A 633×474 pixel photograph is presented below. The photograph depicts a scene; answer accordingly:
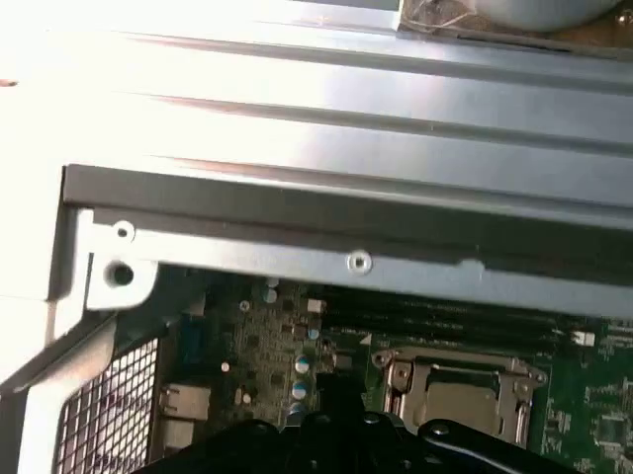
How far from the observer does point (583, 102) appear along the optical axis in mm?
253

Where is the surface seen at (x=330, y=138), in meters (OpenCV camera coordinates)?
(0.009, -0.067, 0.255)

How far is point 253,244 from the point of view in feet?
0.270

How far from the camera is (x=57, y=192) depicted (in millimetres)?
80

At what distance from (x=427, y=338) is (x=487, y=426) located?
0.059m

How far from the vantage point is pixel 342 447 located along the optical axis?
0.329ft

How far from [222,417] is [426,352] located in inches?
5.07

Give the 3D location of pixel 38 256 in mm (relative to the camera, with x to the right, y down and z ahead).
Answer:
(-57, 3, 79)

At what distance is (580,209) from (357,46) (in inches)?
7.05

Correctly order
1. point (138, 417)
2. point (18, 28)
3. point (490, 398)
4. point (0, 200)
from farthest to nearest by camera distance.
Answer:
point (18, 28) → point (490, 398) → point (138, 417) → point (0, 200)

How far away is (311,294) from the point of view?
0.753 ft

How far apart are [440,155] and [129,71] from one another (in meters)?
0.209

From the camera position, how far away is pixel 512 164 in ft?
0.831

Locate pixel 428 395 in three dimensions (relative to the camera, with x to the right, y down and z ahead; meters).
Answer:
(0.065, 0.089, 0.225)

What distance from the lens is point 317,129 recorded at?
255 mm

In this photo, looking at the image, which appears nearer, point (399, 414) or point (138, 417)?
point (138, 417)

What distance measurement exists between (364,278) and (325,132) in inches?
7.50

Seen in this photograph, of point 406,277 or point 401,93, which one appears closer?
point 406,277

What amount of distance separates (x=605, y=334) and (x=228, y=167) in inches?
10.01

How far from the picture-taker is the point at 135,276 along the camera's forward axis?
85mm

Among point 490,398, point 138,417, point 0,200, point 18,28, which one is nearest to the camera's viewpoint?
point 0,200

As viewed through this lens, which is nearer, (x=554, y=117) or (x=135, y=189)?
(x=135, y=189)

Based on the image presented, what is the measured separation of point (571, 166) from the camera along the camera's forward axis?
0.253 meters
